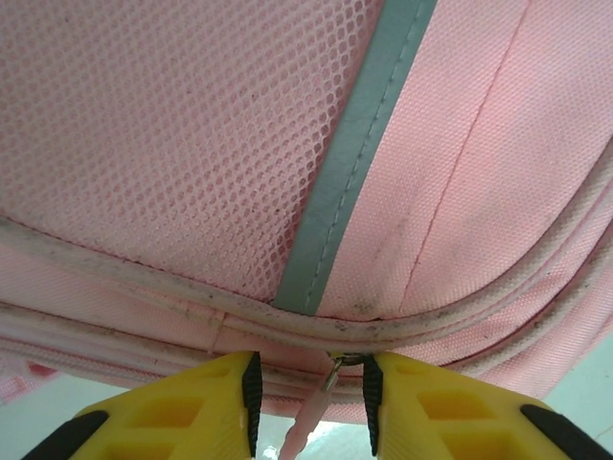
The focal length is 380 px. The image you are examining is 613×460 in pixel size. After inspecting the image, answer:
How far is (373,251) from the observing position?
85mm

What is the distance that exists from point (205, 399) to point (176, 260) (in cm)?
2.9

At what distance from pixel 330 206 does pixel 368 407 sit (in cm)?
4.9

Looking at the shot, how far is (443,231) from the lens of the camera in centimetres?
8.9

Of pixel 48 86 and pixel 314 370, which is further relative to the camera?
pixel 314 370

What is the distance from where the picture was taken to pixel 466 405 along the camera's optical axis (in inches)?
2.72

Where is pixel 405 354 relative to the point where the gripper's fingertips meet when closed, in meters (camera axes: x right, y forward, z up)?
(0.023, 0.001, 0.003)

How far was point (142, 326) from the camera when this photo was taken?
0.09 m

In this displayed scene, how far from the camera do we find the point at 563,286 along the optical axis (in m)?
0.10

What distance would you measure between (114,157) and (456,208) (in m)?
0.07

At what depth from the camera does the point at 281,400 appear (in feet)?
0.32

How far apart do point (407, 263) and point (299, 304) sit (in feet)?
0.09

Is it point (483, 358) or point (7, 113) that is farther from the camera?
point (483, 358)

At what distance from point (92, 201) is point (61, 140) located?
13mm

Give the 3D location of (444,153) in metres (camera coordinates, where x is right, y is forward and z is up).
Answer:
(0.031, 0.084, 0.017)

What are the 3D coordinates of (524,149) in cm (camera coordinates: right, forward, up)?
(5.1, 8.7, 1.9)

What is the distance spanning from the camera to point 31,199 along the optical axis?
7.3 cm

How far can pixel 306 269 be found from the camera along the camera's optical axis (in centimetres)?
8.4

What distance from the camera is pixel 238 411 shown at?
70mm

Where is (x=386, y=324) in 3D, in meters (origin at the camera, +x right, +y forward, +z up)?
(0.019, 0.091, -0.023)

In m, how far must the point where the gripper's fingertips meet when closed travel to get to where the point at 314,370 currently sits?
0.003

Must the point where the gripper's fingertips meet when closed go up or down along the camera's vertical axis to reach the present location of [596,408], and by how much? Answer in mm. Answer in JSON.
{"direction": "down", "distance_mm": 67}

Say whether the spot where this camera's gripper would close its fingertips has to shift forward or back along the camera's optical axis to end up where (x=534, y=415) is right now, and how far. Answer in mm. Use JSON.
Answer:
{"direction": "back", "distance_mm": 33}
